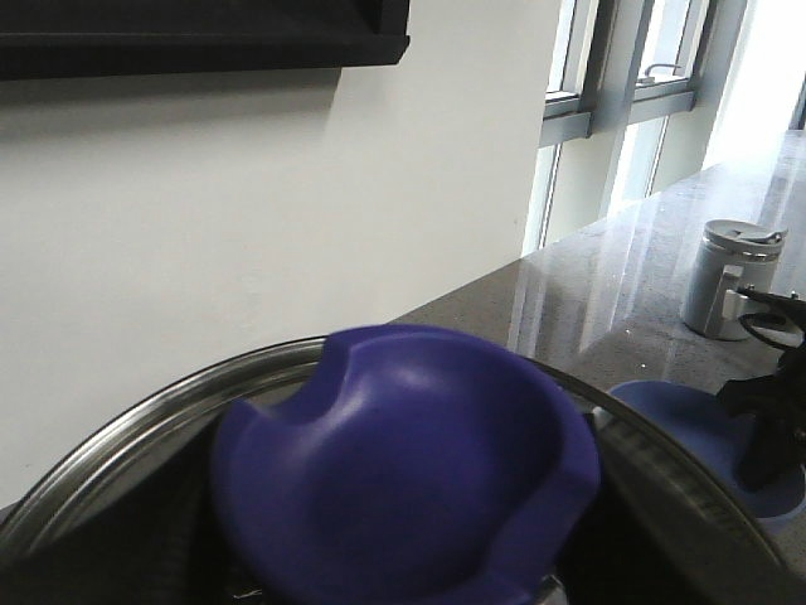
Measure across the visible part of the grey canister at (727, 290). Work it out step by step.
Actual size ~ 14.3 cm
Opposite edges: (713, 337), (748, 224)
Size in the image = sqrt((748 - 713)**2 + (337 - 224)**2) = 118 px
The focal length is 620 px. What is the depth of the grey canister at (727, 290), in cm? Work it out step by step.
Depth = focal length * actual size / size in the image = 620 * 14.3 / 118 = 75.1 cm
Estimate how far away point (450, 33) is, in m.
0.645
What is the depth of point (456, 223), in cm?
77.7
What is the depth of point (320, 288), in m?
0.624
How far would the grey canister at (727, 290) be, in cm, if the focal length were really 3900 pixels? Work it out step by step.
Depth = focal length * actual size / size in the image = 3900 * 14.3 / 118 = 472.6 cm
